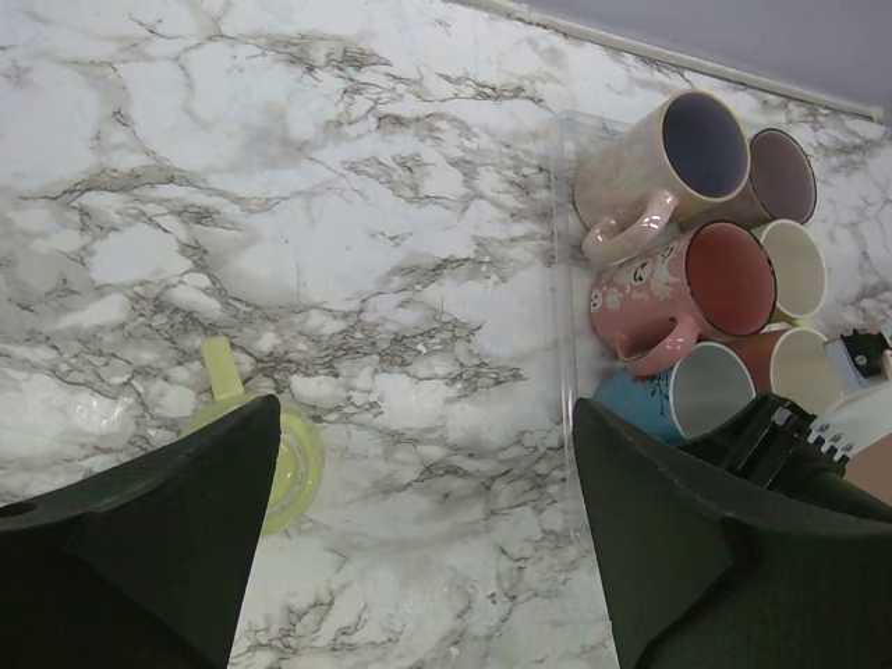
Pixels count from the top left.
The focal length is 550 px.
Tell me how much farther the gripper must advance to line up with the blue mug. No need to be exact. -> about 14 cm
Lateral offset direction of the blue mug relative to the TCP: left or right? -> right
